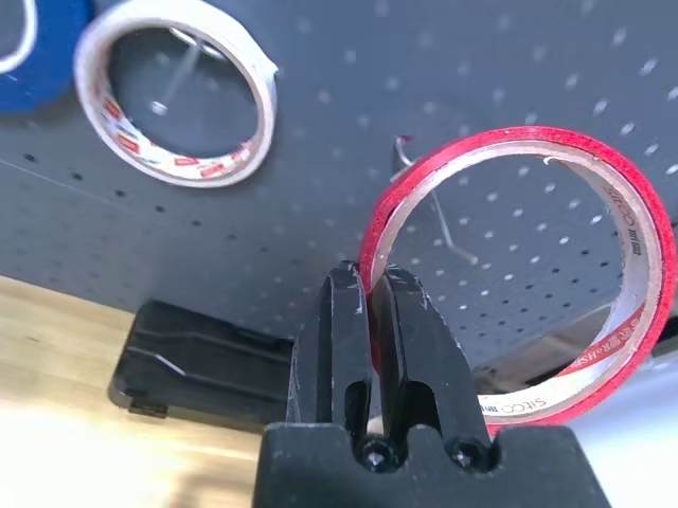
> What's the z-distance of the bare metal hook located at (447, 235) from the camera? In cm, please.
Around 29.5 centimetres
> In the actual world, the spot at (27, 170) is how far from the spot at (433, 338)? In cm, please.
Around 26.9 centimetres
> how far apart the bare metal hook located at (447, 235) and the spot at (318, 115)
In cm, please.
Around 12.9 centimetres
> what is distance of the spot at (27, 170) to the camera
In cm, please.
Around 25.1 centimetres
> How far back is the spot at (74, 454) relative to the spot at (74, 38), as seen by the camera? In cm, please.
Around 11.5 centimetres
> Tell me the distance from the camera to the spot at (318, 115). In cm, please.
Around 22.4 centimetres
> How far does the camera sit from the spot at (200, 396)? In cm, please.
Around 33.5 centimetres
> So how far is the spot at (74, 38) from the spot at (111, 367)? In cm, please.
Around 25.4 centimetres
